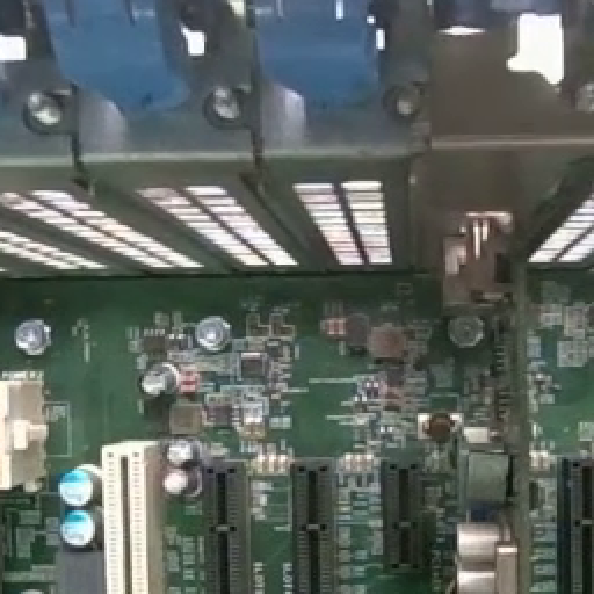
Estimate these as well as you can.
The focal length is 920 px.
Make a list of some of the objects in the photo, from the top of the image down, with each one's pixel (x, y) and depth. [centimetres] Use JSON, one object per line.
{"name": "blue capacitor", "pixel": [77, 488], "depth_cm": 20.5}
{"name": "black PCI slot", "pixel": [402, 497], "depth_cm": 20.8}
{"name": "blue capacitor", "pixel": [80, 530], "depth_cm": 20.5}

